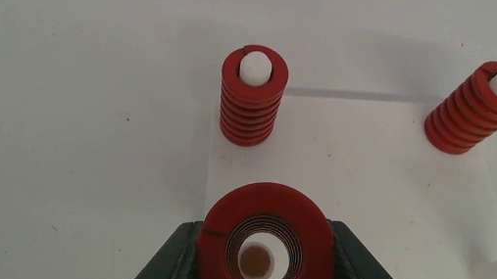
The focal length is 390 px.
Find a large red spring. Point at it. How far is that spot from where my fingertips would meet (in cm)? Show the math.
Where the fingertips would meet: at (265, 247), depth ≈ 9.5 cm
Large red spring: at (473, 113), depth ≈ 19.1 cm
Ahead = object depth − fingertip depth = 19.1 − 9.5 = 9.6 cm
Right of the fingertips ≈ 10.5 cm
Down from the fingertips ≈ -3.3 cm
Total distance = √(ahead² + right² + down²) = √(9.6² + 10.5² + (-3.3)²) = 14.6 cm
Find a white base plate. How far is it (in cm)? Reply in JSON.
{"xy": [419, 204], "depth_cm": 20.5}
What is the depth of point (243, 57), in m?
0.174
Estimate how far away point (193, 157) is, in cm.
21.7
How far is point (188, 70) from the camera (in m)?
0.243
